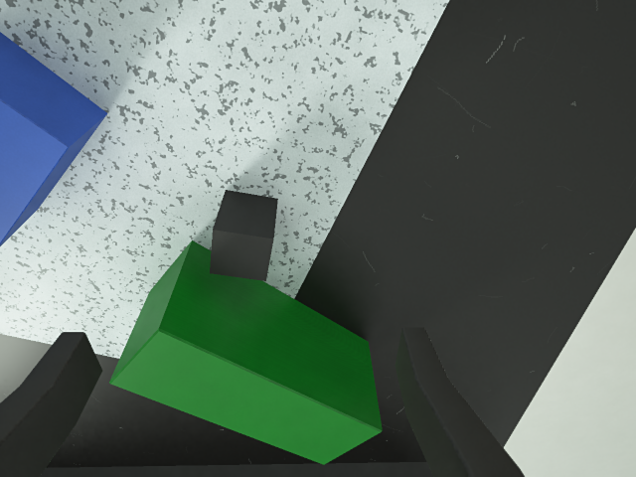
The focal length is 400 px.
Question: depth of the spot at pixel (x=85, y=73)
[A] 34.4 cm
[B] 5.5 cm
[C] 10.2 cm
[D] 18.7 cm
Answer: [D] 18.7 cm

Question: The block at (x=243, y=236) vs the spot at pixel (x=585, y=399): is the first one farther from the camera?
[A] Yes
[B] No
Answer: [B] No

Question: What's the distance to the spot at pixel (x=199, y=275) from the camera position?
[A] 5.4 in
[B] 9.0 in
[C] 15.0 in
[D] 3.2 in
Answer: [B] 9.0 in

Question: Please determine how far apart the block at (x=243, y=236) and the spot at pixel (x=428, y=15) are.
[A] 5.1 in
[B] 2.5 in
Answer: [A] 5.1 in

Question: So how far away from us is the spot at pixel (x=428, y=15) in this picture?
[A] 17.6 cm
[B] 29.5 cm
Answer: [A] 17.6 cm

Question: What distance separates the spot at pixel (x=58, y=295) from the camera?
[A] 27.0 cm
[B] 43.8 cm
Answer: [A] 27.0 cm

